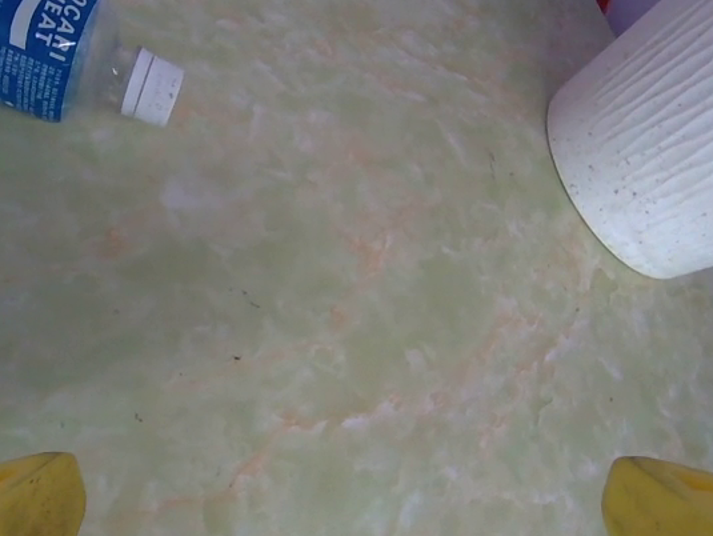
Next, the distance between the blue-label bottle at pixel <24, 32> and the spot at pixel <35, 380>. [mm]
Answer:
I'd say 136 mm.
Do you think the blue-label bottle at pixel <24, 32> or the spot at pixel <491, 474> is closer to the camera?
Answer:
Pretty sure it's the blue-label bottle at pixel <24, 32>.
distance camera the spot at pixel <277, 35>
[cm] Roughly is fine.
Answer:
The camera is 35 cm from the spot at pixel <277, 35>.
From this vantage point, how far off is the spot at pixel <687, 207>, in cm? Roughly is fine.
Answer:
About 42 cm.
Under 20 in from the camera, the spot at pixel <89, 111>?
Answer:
yes
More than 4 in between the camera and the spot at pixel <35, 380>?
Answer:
yes
